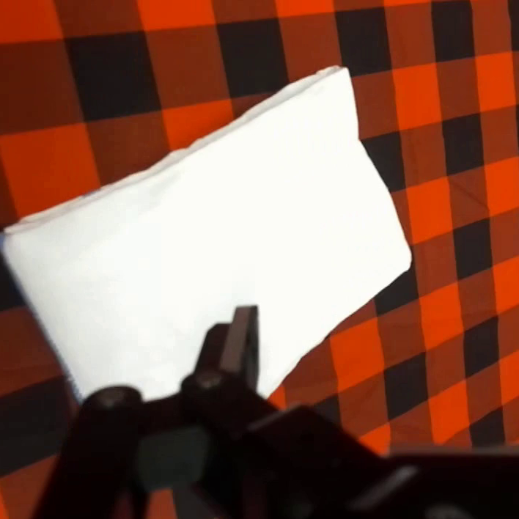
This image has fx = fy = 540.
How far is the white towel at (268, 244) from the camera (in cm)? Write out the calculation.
Real size ~ 21.6 cm
Opposite edges: (55, 352), (384, 186)
Apparent size = sqrt((384 - 55)**2 + (352 - 186)**2) = 369 px
Distance = focal length * real size / apparent size = 540 * 21.6 / 369 = 31.6 cm
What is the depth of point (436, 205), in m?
0.393
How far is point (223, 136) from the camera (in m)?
0.298
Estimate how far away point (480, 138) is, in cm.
40.8
